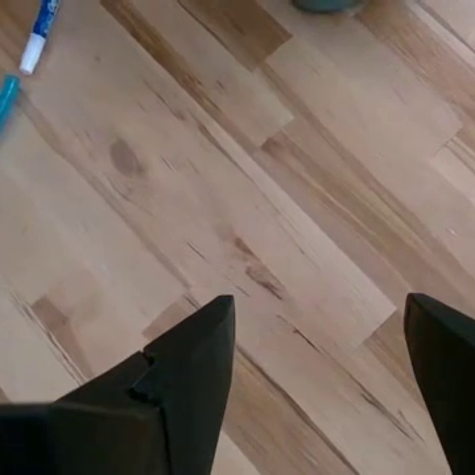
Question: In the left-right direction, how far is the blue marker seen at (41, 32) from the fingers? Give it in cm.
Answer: left 19.3 centimeters

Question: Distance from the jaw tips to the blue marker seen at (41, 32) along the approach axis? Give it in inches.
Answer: 10.0 inches

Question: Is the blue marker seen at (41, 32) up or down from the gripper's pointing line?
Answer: up

